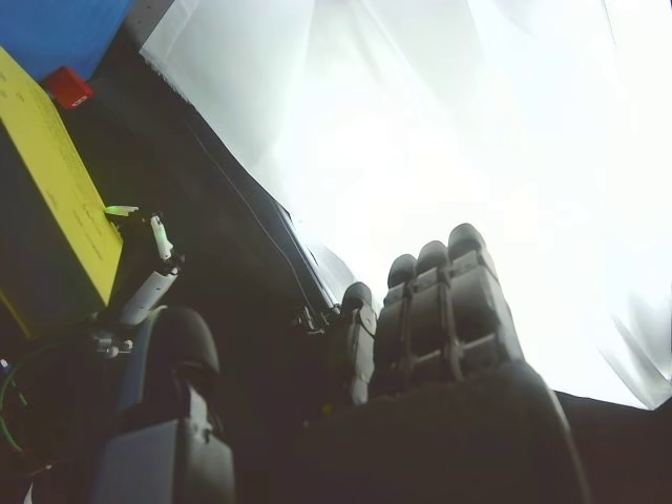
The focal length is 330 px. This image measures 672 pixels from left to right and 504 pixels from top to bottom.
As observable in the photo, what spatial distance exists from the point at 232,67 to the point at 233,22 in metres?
0.043

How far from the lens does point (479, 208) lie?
32.1cm

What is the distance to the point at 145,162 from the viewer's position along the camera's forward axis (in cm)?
43.2

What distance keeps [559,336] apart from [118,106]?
60.8 centimetres

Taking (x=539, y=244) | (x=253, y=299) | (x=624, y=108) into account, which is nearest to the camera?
(x=624, y=108)

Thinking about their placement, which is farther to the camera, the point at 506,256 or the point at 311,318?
the point at 311,318

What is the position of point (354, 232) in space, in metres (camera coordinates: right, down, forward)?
(-0.004, -0.030, 0.435)

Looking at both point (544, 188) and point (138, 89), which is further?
point (138, 89)

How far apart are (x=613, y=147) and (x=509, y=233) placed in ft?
0.359

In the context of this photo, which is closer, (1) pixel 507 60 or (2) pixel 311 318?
(1) pixel 507 60

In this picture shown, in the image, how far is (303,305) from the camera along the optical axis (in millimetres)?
526

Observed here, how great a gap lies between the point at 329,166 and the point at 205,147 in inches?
7.79

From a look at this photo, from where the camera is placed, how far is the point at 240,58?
1.102ft

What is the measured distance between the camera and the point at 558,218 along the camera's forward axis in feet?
0.956

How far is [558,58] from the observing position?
0.735 ft

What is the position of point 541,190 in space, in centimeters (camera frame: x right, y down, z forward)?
(15.9, -5.6, 28.3)

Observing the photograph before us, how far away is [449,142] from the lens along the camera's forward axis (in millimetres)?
290

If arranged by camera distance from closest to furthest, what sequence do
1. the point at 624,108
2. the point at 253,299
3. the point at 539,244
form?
the point at 624,108 < the point at 539,244 < the point at 253,299

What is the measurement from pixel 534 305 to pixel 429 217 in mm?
154

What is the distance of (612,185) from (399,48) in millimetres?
202

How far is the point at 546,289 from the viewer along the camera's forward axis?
0.345m

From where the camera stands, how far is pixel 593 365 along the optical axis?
390 mm

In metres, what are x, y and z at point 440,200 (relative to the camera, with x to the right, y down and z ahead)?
(0.084, -0.056, 0.336)
